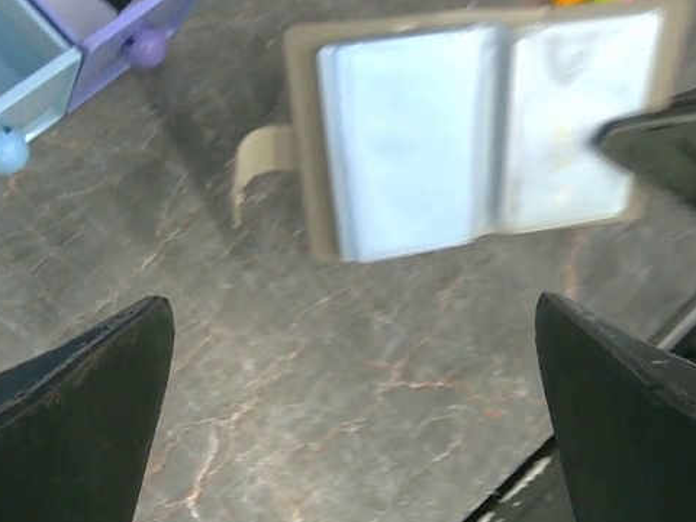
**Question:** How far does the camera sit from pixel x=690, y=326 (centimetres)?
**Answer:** 49.2 centimetres or so.

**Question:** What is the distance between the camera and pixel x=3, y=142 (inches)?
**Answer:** I'd estimate 9.4 inches.

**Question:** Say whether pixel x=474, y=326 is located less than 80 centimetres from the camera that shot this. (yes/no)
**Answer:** Yes

